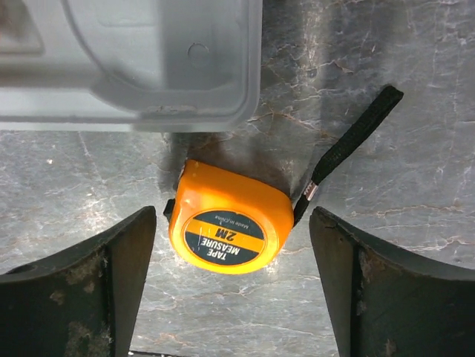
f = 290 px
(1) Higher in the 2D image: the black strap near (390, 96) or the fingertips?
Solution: The black strap near (390, 96)
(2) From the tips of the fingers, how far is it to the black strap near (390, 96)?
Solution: About 8.9 cm
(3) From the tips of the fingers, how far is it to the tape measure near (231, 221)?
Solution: About 1.0 cm
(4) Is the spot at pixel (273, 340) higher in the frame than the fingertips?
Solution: No
